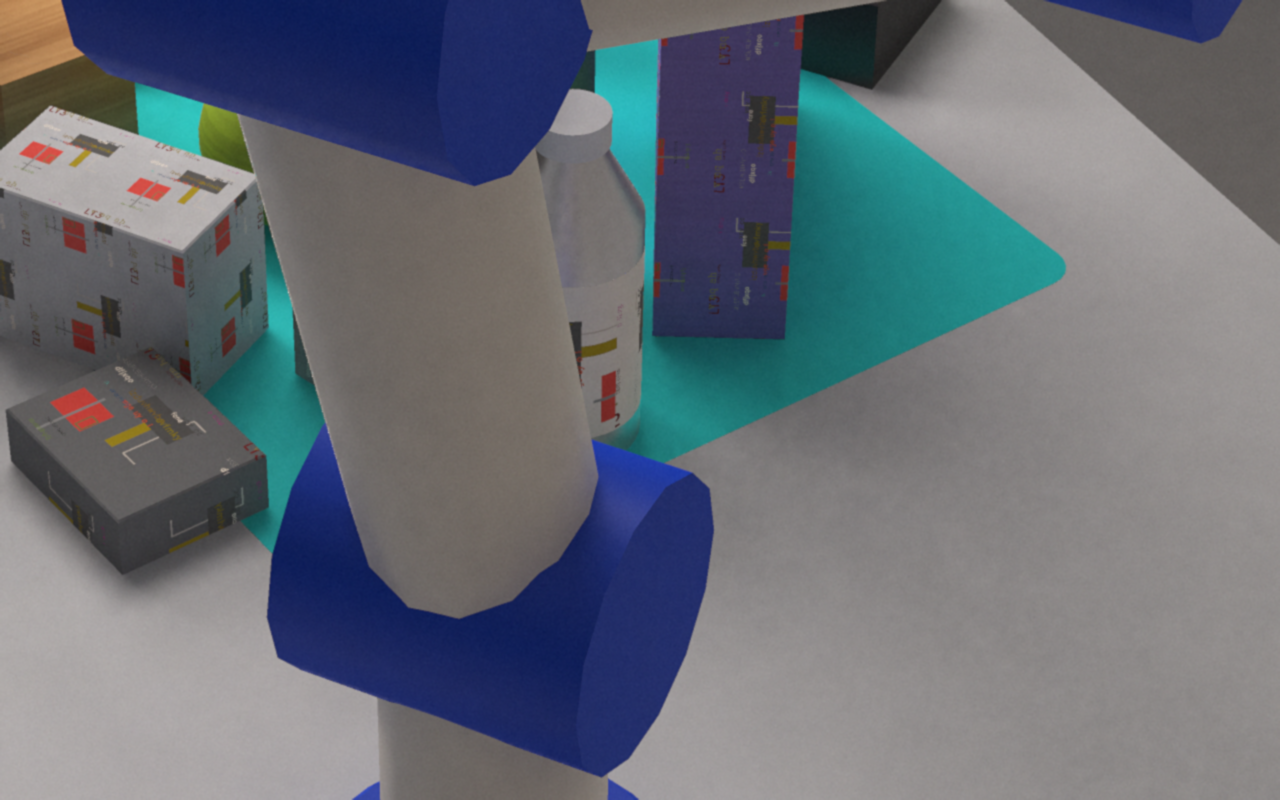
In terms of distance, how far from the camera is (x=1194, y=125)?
3.10 meters

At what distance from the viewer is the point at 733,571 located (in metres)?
1.48

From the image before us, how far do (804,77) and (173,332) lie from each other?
35.3 centimetres

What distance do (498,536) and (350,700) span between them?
302mm

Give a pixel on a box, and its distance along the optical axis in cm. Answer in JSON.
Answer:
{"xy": [137, 459], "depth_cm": 148.3}

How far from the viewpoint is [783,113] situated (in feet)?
4.99

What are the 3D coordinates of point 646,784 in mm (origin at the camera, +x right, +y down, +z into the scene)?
(2, 139, 1393)

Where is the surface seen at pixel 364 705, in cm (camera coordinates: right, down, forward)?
(-10.1, 11.2, 142.2)

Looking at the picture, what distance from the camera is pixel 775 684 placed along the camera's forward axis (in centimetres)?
143.5

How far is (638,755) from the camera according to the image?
1405 mm

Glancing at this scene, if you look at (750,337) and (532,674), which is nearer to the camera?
(532,674)

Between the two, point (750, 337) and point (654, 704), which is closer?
point (654, 704)

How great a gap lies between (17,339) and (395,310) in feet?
1.85

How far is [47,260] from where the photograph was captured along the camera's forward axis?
60.72 inches

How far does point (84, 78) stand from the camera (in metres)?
1.64

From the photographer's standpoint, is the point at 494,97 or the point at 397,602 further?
the point at 397,602

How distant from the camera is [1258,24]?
3.21 m

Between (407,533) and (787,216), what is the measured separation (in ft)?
1.47
